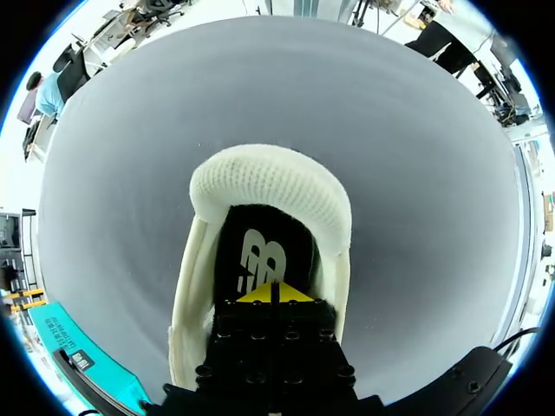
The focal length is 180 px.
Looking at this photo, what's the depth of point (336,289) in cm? Roughly 8.3 cm from the viewpoint.
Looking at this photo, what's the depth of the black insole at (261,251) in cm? Roughly 11.5 cm from the viewpoint.
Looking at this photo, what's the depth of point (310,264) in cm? Roughly 11.6 cm from the viewpoint.
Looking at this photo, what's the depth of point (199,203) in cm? Roughly 8.1 cm from the viewpoint.
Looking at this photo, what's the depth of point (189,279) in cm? Roughly 7.6 cm from the viewpoint.
